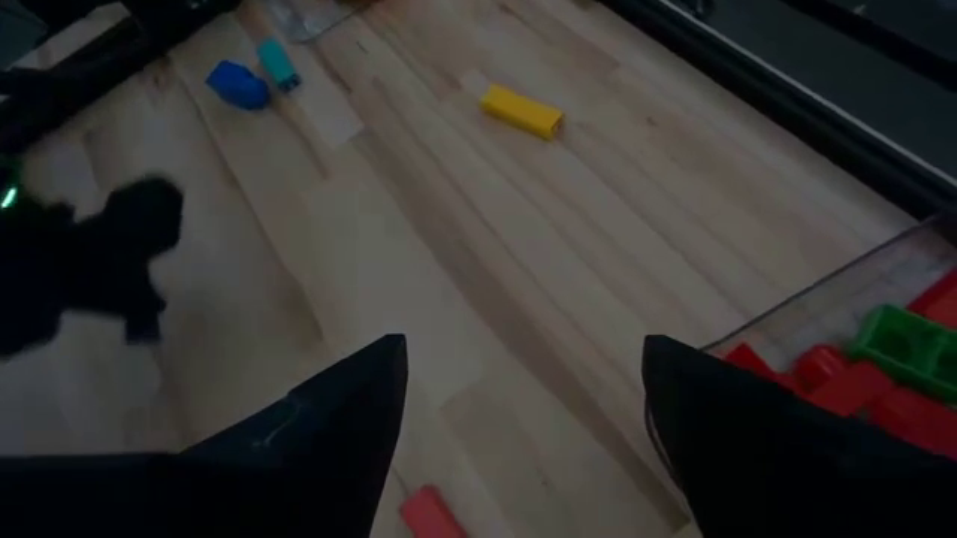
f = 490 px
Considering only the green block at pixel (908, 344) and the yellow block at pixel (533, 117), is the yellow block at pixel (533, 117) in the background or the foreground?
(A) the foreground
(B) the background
B
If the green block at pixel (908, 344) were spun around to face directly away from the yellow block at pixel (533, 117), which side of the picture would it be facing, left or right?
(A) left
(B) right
B
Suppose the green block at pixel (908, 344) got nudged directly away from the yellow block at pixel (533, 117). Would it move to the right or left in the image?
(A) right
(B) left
A
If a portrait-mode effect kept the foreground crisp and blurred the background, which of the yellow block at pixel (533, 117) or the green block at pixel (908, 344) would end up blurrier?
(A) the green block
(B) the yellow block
B
